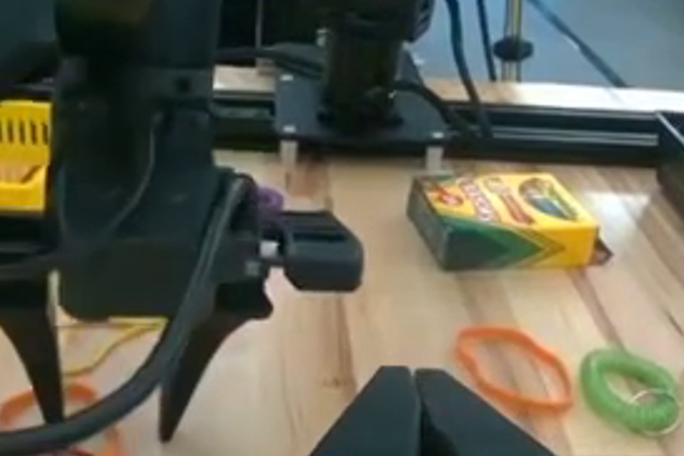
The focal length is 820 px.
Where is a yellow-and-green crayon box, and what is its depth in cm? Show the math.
Location: (494, 219)
Edges: (414, 223), (595, 218)
Size in the image = √((595 − 414)² + (223 − 218)²) = 181 px
Physical size ≈ 10.8 cm
Distance = focal length × physical size / size in the image = 820 × 10.8 / 181 = 48.9 cm
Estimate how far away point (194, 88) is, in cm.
27.0
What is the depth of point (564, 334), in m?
0.434
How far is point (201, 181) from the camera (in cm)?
25.9
